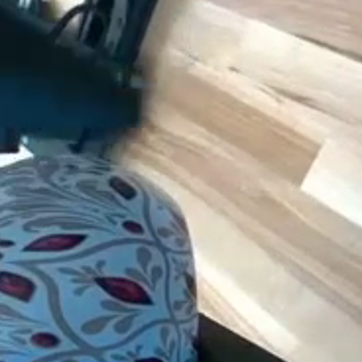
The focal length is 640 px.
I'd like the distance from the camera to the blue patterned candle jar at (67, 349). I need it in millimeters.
~82 millimeters

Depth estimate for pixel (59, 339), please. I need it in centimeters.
~8.2 centimeters

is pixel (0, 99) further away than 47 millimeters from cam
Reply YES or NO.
YES

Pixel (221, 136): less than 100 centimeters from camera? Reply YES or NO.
YES

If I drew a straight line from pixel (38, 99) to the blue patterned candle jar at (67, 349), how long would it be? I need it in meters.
~0.038 meters

